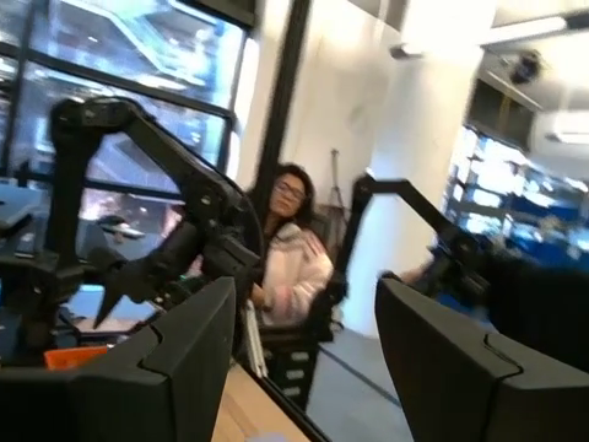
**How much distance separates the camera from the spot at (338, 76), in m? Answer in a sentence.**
The spot at (338, 76) lies at roughly 3.590 meters from the camera.

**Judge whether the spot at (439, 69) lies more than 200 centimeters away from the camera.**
Yes.

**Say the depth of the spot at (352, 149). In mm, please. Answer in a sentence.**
The z-distance from the camera to the spot at (352, 149) is 3796 millimeters.

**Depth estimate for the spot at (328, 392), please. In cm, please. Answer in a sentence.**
From the viewpoint of this photo, the spot at (328, 392) is 262.6 centimeters away.

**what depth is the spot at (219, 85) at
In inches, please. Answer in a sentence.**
The range from the camera to the spot at (219, 85) is 142.8 inches.

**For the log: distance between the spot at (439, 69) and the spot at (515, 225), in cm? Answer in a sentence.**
A string stretched from the spot at (439, 69) to the spot at (515, 225) would measure 216.2 centimeters.

